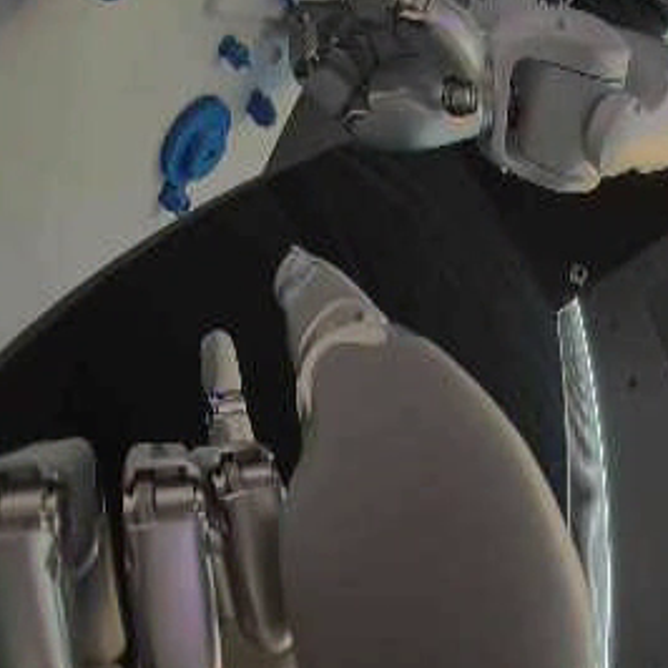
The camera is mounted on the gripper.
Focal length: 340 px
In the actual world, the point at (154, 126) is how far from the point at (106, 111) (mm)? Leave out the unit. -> 45
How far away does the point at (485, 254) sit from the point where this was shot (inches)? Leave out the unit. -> 69.9
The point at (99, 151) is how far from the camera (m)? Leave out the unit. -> 0.158
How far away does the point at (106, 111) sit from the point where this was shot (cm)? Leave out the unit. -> 14.5
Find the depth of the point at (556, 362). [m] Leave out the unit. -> 1.878
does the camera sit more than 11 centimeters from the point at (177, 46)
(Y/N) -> Y
